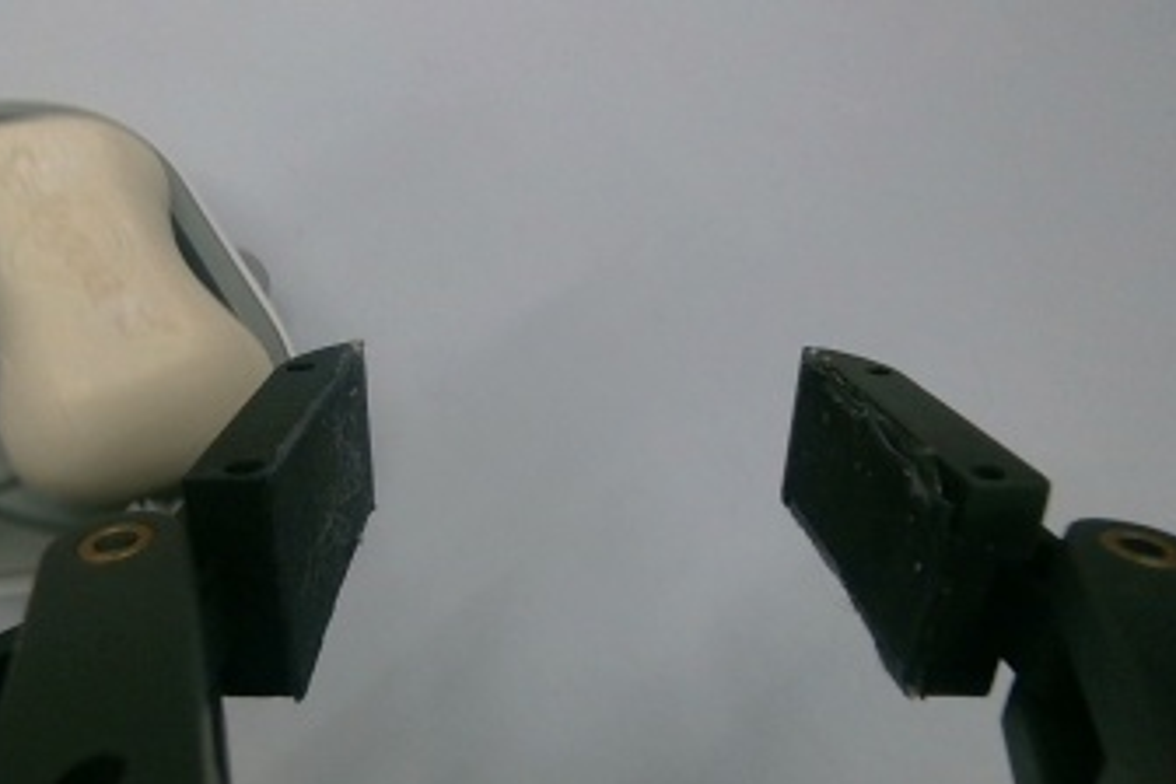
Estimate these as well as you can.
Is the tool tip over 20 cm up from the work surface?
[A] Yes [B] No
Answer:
[B] No
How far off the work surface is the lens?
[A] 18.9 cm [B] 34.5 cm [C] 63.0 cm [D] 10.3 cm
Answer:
[A] 18.9 cm
